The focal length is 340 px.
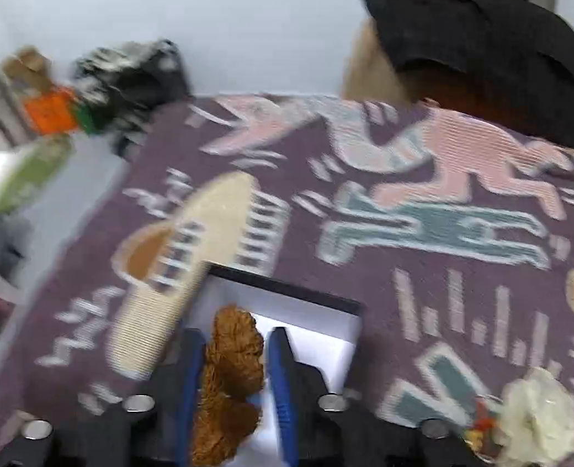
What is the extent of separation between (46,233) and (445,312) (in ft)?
5.71

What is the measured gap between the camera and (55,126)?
1978 mm

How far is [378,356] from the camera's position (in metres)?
0.23

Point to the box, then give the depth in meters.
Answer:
(283, 301), 0.210 meters

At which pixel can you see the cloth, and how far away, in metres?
(477, 271), 0.260 metres

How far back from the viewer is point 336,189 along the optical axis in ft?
1.08

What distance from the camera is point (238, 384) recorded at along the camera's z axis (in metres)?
0.14

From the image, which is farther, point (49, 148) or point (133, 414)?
point (49, 148)

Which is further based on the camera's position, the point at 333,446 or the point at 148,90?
the point at 148,90

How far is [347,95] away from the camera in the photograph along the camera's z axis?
0.57m

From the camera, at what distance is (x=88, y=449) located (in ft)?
0.18

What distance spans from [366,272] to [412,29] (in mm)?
418

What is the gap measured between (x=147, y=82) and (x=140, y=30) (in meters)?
0.33

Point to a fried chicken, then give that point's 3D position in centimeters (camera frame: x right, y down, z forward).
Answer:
(234, 370), at (-2.2, 5.9, 13.7)

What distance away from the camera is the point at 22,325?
236 mm

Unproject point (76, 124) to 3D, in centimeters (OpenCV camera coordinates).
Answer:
(-143.5, -79.6, 196.7)

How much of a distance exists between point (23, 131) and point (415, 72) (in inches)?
106.13

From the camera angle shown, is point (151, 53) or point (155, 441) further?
point (151, 53)

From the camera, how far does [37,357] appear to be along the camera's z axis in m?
0.23

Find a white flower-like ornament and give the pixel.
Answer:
[537,417]

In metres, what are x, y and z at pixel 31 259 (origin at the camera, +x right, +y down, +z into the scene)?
(-1.213, 0.111, 1.288)
